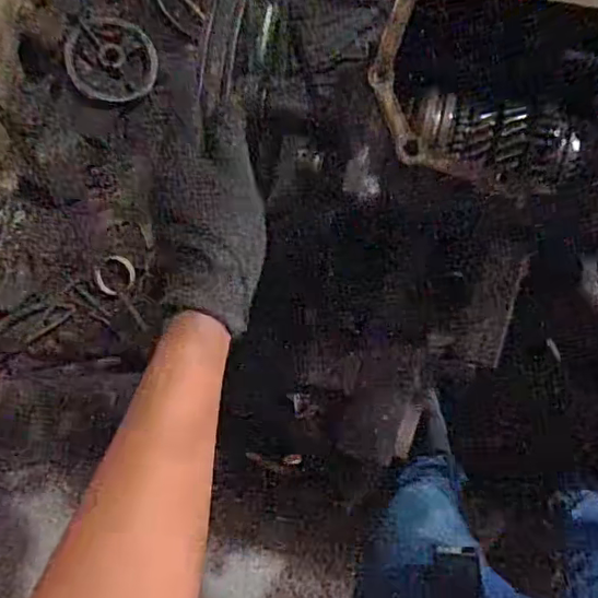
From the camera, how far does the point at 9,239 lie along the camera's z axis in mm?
1239

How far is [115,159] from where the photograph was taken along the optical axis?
50.30 inches

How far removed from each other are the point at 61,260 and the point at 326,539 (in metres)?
0.778

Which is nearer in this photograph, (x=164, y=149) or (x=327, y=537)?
(x=327, y=537)

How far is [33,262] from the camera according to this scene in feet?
4.181

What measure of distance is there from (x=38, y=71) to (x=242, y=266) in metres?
1.005

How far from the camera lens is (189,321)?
1.221 ft

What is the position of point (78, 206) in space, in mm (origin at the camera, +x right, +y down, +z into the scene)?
(-460, -194, 1283)

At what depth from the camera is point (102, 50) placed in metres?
1.180

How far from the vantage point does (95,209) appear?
1.297m

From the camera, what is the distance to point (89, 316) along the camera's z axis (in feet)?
4.234

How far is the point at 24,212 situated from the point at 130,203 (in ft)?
0.684

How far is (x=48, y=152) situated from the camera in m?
1.231

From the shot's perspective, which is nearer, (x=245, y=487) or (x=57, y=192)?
(x=245, y=487)

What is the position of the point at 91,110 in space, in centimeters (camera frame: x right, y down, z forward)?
(-41.8, -37.8, 123.9)

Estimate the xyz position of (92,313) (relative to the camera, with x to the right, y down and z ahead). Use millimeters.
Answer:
(-435, 30, 1295)

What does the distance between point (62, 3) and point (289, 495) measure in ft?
3.301

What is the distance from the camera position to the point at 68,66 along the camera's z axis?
1.175m

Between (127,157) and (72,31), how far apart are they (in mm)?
253

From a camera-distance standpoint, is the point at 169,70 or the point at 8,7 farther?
the point at 169,70

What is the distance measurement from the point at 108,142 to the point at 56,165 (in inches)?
4.48
